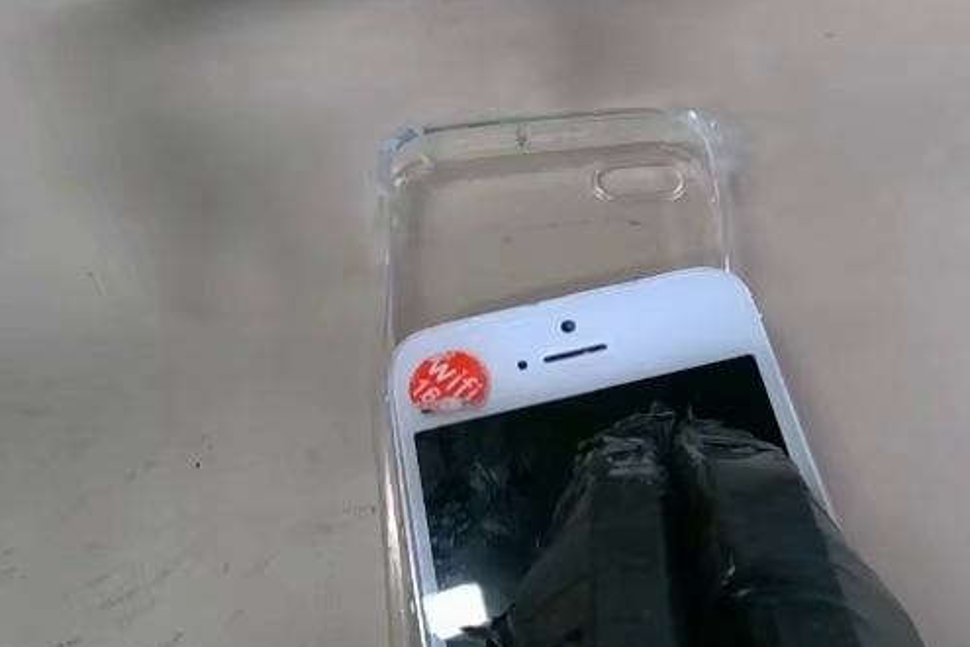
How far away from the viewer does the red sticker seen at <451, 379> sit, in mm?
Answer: 113 mm
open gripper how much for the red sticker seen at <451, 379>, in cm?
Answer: 1.1 cm
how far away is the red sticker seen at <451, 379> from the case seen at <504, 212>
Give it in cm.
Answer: 3.2 cm
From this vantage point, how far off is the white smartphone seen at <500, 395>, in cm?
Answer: 11.2 cm
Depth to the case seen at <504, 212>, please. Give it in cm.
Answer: 12.8 cm
